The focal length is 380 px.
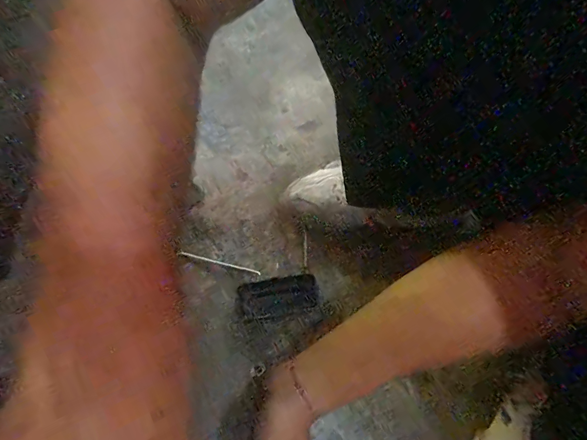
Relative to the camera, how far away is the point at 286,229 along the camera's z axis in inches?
22.00

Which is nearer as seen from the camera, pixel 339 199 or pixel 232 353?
pixel 232 353

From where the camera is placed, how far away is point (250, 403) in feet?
1.531

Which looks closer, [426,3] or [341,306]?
[426,3]

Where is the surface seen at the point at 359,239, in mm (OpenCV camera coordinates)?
(91, 28, 523)

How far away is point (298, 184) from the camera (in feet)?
1.885

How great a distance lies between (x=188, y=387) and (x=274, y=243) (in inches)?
8.92

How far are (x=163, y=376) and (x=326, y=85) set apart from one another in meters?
0.568

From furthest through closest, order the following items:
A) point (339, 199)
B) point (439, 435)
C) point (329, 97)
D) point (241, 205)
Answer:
point (329, 97), point (241, 205), point (339, 199), point (439, 435)

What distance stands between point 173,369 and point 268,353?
0.387ft

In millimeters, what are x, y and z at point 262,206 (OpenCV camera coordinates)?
(-49, -22, 603)

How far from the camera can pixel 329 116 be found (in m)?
0.677

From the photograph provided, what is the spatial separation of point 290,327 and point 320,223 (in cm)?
15.1

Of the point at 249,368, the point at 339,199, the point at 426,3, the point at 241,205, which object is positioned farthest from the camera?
the point at 241,205

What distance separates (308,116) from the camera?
27.08 inches

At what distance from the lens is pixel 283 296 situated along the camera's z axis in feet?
1.692

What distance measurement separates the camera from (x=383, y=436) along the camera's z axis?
437 mm

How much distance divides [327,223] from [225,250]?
0.158m

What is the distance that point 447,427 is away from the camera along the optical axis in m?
0.421

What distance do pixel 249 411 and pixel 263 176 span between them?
1.147 feet

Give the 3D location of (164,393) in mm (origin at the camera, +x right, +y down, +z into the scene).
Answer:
(-154, 207, 448)

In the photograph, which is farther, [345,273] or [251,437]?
[345,273]

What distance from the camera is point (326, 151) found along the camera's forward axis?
643mm
